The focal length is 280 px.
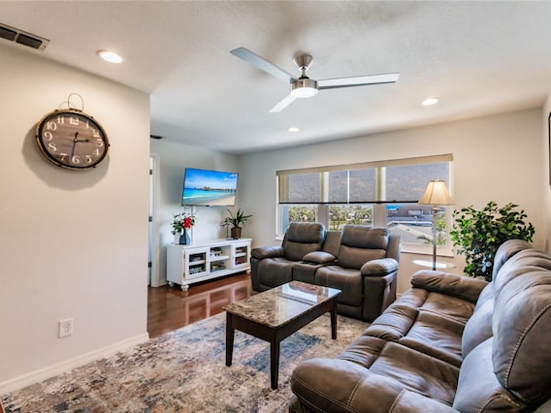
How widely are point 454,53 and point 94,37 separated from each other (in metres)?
2.43

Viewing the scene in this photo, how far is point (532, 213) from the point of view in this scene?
120 inches

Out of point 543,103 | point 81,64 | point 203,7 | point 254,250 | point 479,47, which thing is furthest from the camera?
point 254,250

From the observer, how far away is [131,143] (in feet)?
8.51

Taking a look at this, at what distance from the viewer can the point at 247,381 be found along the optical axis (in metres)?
2.02

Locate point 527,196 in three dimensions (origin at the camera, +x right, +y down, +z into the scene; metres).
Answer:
(2.82, -0.11, 3.09)

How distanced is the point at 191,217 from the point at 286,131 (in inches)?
86.8

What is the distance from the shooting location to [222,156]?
18.5ft

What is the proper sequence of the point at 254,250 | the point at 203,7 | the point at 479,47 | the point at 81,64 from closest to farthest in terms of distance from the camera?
the point at 203,7
the point at 479,47
the point at 81,64
the point at 254,250

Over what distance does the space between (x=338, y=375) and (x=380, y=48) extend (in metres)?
1.98

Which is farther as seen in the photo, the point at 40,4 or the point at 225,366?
the point at 225,366

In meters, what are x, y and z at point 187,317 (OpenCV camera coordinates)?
(-0.99, 1.25, 3.22)

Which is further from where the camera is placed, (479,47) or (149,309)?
(149,309)

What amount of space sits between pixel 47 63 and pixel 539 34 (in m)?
3.35

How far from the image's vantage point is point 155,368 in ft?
7.23

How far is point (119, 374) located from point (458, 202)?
13.0 feet

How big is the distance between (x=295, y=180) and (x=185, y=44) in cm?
344

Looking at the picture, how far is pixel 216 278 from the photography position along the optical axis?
4.88m

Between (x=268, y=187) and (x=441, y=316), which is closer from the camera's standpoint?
(x=441, y=316)

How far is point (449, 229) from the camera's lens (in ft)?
11.9

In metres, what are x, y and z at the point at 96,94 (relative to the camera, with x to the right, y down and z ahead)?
(-1.47, -0.93, 2.38)

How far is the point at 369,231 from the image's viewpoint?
3.72 m

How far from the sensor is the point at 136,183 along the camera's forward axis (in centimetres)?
262
